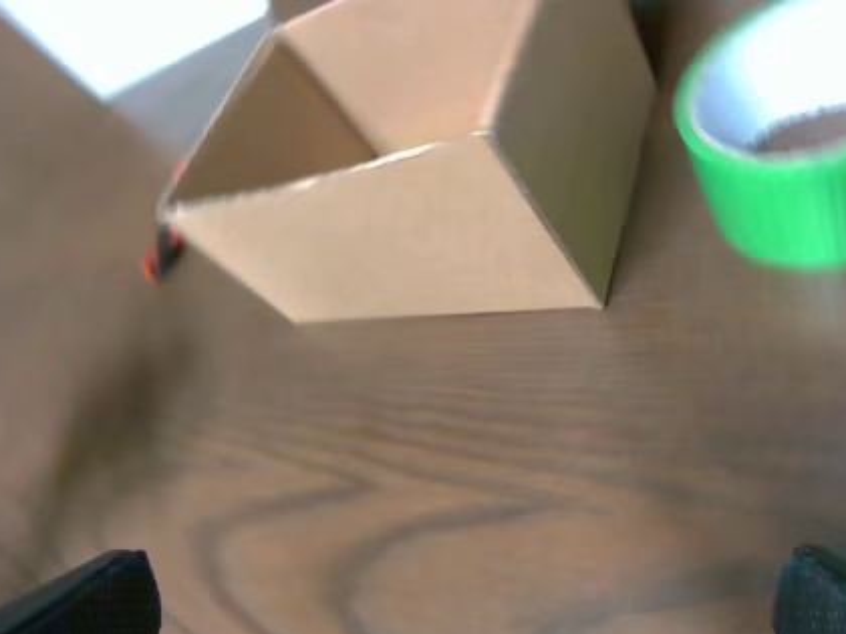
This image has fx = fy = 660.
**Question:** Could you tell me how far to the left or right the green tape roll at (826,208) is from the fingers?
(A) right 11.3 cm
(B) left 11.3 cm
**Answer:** (A)

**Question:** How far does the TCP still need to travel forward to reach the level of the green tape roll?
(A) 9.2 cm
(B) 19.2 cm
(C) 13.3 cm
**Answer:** (C)

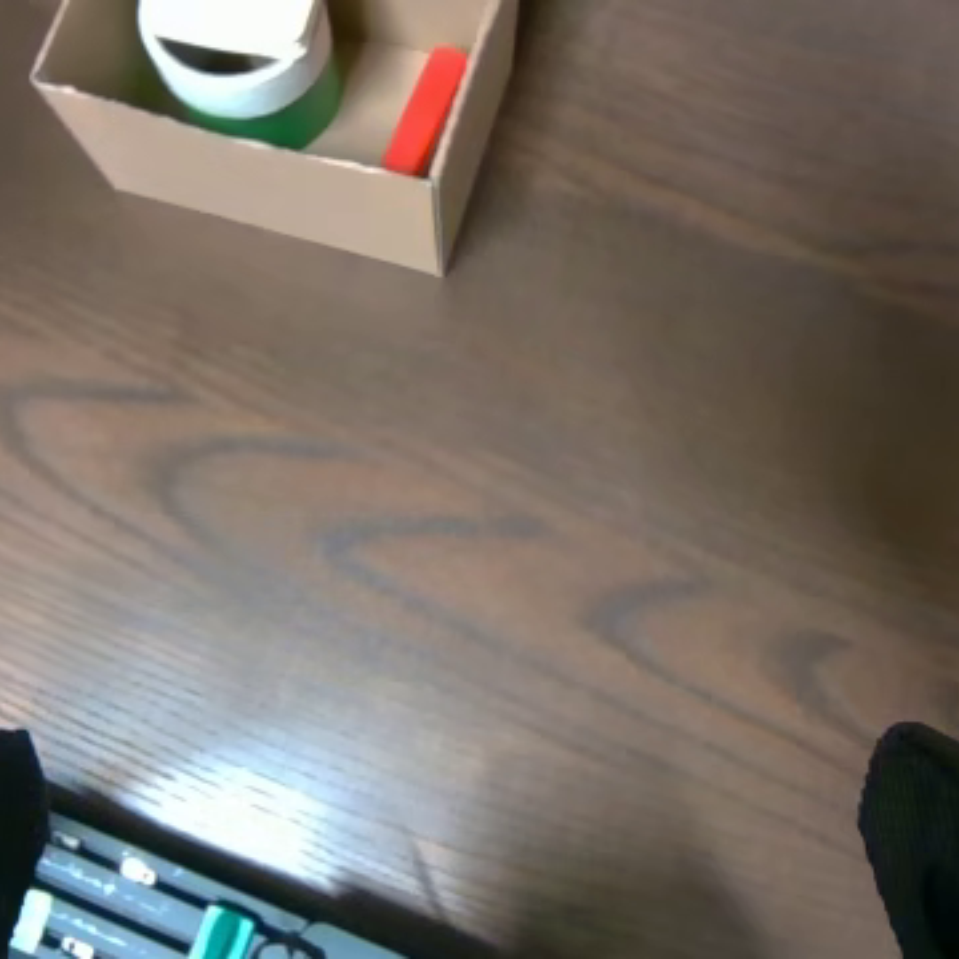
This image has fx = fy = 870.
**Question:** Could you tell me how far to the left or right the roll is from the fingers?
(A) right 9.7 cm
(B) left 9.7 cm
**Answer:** (B)

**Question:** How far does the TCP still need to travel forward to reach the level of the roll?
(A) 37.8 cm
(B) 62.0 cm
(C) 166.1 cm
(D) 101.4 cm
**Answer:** (A)

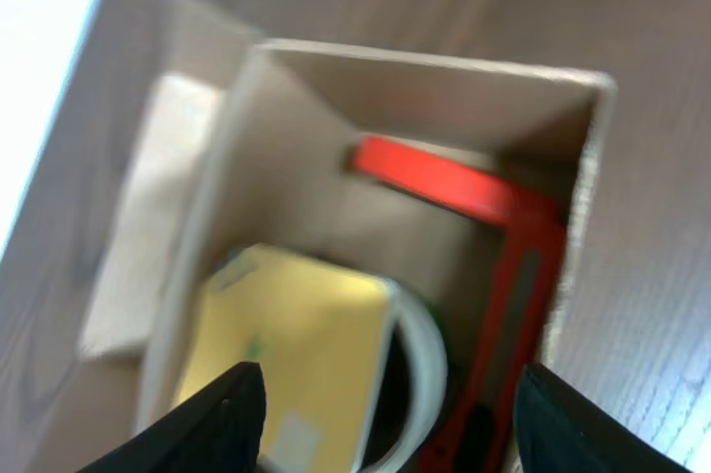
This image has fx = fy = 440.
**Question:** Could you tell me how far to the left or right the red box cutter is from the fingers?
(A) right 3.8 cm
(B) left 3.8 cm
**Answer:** (A)

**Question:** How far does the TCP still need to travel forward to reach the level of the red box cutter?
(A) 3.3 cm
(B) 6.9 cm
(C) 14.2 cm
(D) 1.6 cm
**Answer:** (B)

